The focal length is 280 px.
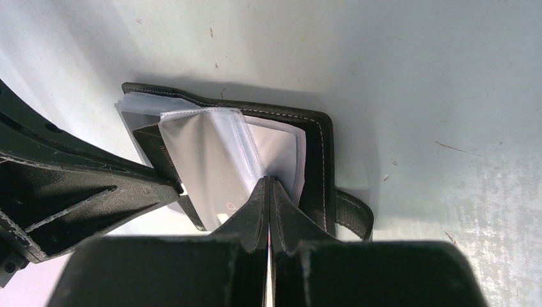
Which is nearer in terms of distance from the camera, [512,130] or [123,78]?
[512,130]

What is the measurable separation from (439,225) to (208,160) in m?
0.117

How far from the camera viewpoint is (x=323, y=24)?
9.3 centimetres

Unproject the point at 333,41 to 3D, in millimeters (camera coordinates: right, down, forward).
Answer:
(20, -38, 94)

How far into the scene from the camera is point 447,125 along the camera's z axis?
8.6 centimetres

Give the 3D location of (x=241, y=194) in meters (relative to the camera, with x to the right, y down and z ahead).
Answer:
(-0.019, 0.024, 0.161)

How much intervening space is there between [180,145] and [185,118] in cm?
2.1

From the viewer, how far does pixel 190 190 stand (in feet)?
0.583

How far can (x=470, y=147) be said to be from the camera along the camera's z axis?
0.086m

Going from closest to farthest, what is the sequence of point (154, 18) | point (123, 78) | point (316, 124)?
point (316, 124), point (154, 18), point (123, 78)

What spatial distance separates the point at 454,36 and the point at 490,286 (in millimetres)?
98

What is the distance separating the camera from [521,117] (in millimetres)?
74

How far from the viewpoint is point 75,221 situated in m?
0.166

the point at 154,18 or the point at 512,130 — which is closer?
the point at 512,130

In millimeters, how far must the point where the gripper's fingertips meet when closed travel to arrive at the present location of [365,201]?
50

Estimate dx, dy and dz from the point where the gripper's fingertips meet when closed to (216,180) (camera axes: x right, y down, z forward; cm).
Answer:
(-3.2, -0.1, 1.4)

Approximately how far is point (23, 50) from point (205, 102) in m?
0.296

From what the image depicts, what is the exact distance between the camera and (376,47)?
87 millimetres

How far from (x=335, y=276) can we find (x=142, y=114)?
0.525ft

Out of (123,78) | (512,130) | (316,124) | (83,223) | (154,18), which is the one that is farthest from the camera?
(123,78)

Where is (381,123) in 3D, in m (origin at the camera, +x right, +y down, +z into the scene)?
(0.039, -0.011, 0.099)

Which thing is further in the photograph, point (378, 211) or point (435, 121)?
point (378, 211)

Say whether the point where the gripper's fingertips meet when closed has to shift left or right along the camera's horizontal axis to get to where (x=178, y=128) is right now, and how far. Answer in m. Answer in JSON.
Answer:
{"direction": "left", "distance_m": 0.051}

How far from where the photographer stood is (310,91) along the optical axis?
110 mm

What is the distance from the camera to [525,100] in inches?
2.83

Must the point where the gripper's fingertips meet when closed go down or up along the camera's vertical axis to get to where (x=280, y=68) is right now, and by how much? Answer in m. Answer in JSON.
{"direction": "up", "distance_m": 0.051}

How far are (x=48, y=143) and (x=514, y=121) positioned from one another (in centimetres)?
20.4
